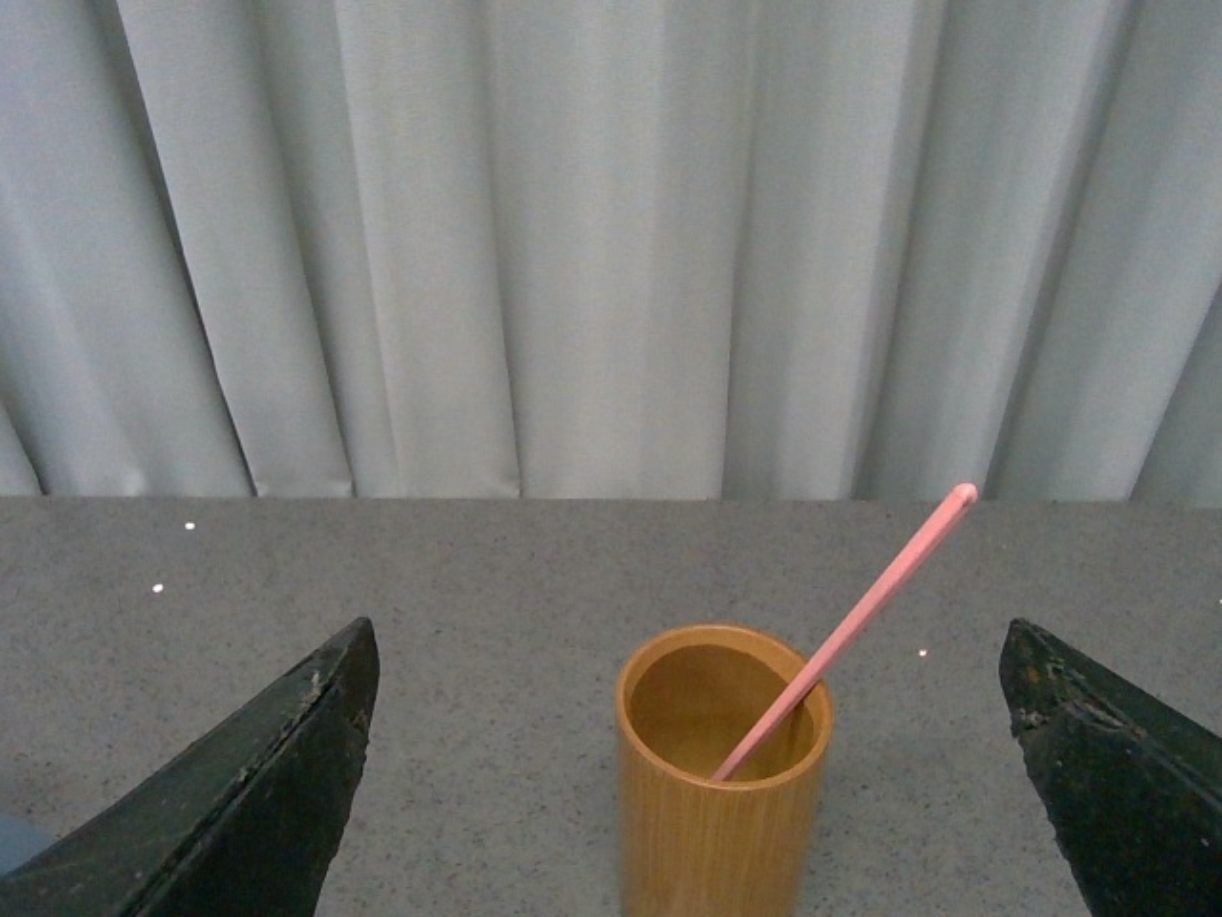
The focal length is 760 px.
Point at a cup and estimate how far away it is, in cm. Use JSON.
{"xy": [711, 849], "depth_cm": 26.6}
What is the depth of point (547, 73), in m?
0.49
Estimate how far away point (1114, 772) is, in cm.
8.0
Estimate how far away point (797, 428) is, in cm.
63.4
